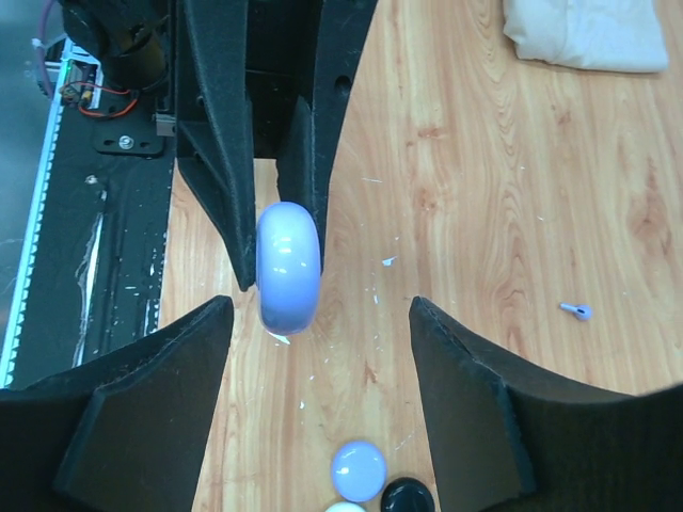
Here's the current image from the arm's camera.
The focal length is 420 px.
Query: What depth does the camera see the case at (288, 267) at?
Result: The camera is 13.6 cm from the case at (288, 267).
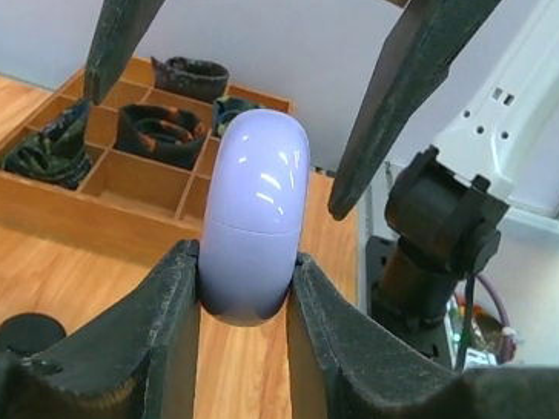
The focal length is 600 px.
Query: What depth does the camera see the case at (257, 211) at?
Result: The camera is 11.6 cm from the case at (257, 211).
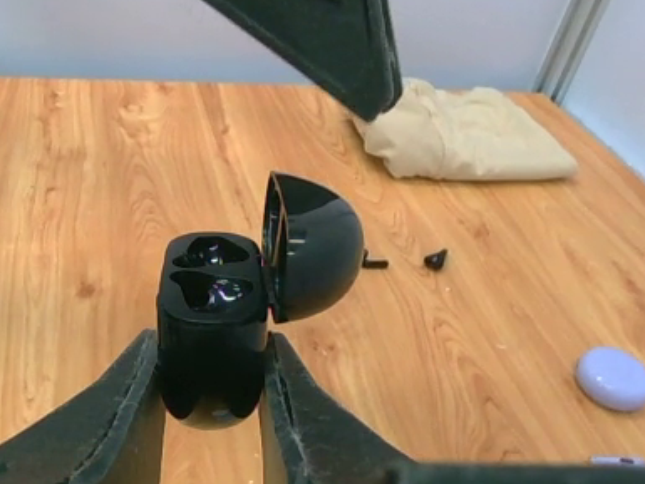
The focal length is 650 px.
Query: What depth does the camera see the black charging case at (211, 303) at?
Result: The camera is 12.1 cm from the black charging case at (211, 303).
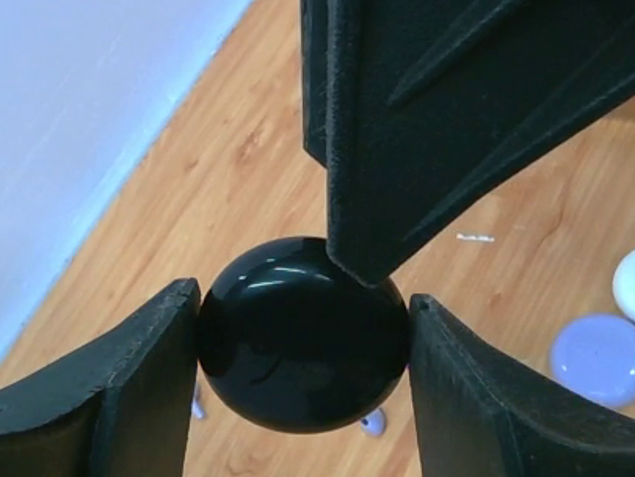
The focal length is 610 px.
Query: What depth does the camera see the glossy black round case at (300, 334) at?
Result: The camera is 13.0 cm from the glossy black round case at (300, 334).
